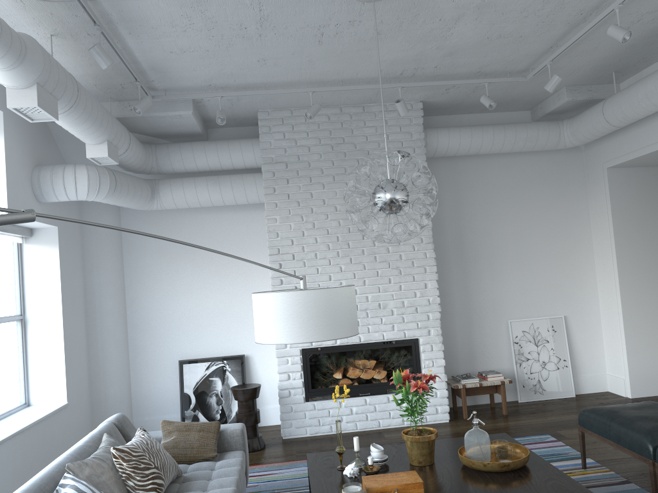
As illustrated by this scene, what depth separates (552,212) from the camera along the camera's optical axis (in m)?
6.44

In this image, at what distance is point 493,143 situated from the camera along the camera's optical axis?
19.5ft

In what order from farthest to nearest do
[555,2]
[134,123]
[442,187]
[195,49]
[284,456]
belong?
[442,187], [134,123], [284,456], [195,49], [555,2]

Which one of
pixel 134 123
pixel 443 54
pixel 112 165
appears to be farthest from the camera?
pixel 112 165

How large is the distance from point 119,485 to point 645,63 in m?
5.41

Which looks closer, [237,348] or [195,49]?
[195,49]

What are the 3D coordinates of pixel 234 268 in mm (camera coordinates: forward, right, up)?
(6112, -1010, -231)

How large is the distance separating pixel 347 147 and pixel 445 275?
1807 millimetres

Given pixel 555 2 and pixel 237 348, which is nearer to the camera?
pixel 555 2

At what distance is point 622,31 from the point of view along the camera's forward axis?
372 centimetres

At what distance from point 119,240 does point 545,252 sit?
15.2 ft

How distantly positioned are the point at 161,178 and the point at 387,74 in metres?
2.69

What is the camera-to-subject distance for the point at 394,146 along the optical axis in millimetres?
5723

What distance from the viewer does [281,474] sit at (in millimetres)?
4428

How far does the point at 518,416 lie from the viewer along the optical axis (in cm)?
562

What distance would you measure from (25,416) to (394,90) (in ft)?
13.9

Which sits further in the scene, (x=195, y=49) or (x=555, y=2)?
(x=195, y=49)

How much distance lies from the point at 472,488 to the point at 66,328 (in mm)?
3887

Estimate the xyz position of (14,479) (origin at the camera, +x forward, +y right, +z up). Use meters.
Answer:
(4.00, -2.21, -1.64)

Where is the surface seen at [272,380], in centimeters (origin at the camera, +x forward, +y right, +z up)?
(607, -61, -143)

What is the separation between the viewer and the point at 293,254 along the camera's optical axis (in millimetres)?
5591

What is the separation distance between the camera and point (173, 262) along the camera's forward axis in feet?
19.9

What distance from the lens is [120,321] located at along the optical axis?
588cm
